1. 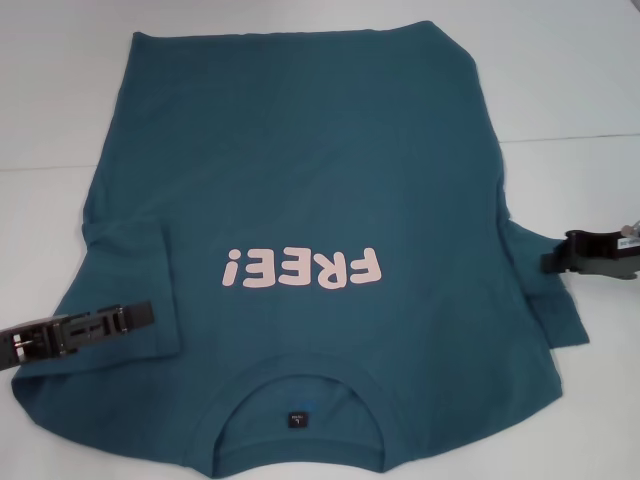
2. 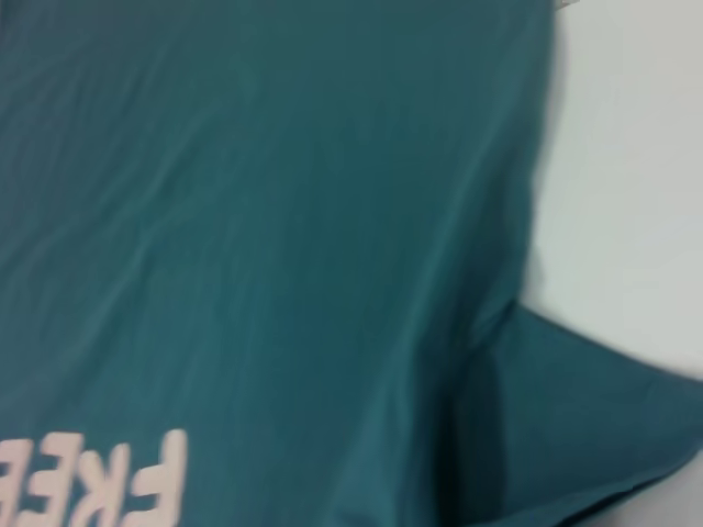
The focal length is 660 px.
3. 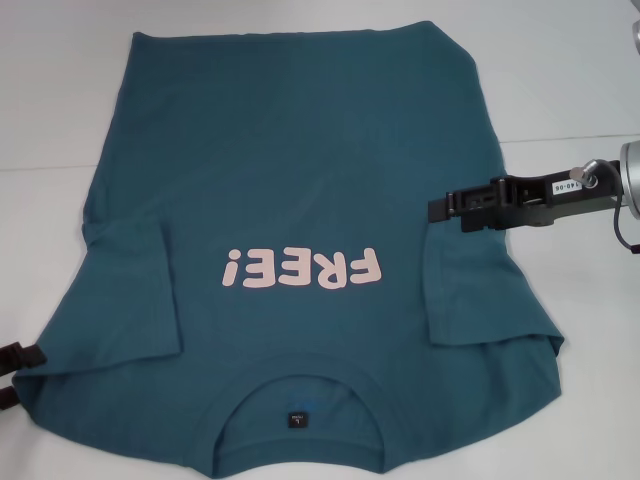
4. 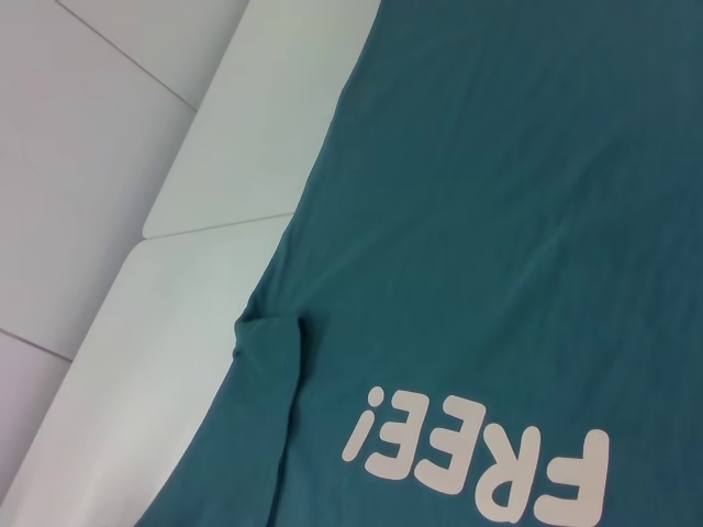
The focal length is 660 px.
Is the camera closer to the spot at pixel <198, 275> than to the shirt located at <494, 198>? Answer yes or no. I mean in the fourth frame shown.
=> no
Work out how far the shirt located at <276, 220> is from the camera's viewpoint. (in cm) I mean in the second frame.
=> 34.8 cm
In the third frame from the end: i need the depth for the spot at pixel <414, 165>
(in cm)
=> 31.4 cm
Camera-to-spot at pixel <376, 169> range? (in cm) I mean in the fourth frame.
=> 57.0 cm
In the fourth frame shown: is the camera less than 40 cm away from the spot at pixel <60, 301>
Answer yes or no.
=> no
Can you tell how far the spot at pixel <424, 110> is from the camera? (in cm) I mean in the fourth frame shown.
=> 56.5 cm
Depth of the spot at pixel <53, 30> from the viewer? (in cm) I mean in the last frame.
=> 82.6 cm
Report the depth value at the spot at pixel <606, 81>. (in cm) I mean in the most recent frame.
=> 44.1 cm
